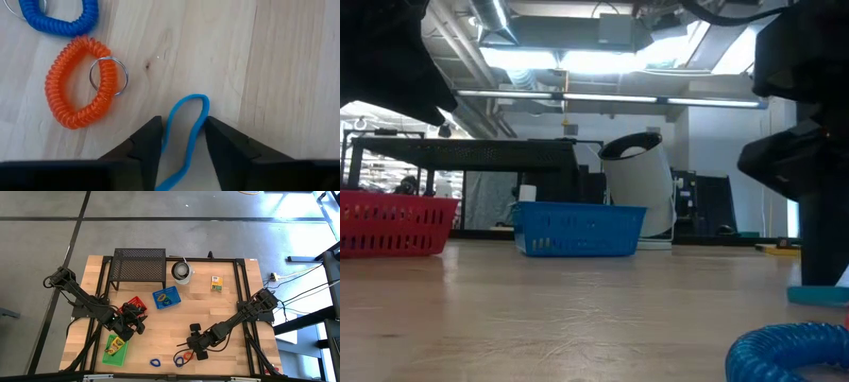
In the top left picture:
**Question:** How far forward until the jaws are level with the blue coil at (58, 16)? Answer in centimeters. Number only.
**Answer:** 1

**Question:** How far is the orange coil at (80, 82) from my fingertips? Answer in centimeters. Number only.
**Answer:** 7

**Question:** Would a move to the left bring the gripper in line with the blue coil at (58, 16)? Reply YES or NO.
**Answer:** YES

